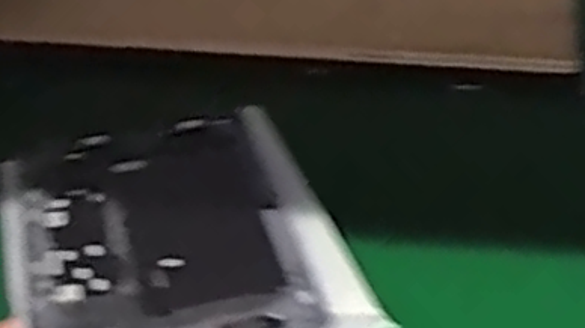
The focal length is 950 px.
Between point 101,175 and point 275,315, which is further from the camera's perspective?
point 101,175

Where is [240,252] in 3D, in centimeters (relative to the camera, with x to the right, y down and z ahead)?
(-3.2, 5.5, 59.3)

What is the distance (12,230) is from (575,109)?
43.2 cm

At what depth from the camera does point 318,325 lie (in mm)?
543

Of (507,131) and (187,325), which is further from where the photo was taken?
(507,131)

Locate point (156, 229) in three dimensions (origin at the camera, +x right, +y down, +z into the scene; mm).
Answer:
(-88, 42, 619)

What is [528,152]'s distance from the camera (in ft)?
2.463

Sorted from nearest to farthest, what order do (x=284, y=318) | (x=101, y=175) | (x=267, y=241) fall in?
(x=284, y=318) → (x=267, y=241) → (x=101, y=175)

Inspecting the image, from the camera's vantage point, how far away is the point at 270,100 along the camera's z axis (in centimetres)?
75.9

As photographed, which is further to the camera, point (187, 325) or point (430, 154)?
point (430, 154)

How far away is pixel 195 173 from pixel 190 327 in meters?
0.150

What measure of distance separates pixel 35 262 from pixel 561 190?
402 millimetres

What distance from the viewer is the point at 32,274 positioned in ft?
1.920

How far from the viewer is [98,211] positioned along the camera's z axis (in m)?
0.638

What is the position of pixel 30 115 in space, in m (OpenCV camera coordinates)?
(-0.198, -0.037, 0.736)

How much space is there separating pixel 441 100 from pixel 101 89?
0.880 ft

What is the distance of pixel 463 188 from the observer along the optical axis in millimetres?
759

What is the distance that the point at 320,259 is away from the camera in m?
0.595

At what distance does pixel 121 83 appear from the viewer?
0.767 m

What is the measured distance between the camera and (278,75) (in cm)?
76.0

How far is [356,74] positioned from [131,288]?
28.1 cm

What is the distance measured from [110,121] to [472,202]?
289 millimetres

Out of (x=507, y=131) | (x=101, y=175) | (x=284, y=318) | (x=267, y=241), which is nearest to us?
(x=284, y=318)
